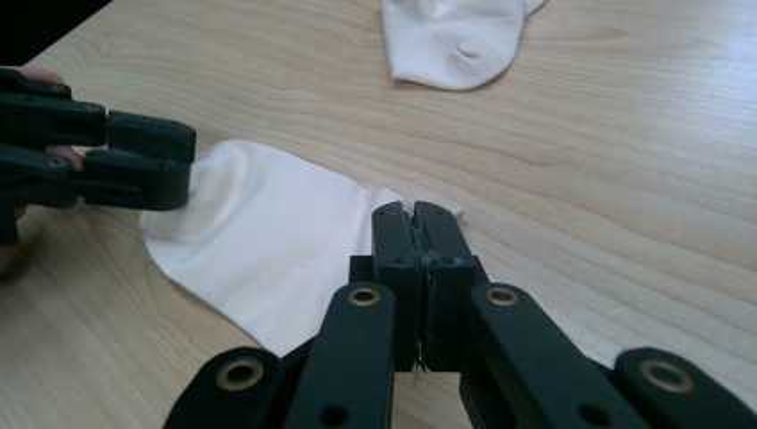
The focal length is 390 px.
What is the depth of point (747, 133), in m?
0.15
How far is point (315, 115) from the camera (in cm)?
22.1
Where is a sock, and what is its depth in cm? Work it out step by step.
Position in the image: (452, 38)
Edges: (386, 45), (516, 45)
Apparent size = 516 - 386 = 130 px
Physical size ≈ 7.3 cm
Distance from the camera = focal length * physical size / apparent size = 390 * 7.3 / 130 = 21.9 cm
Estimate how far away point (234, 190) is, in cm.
19.7
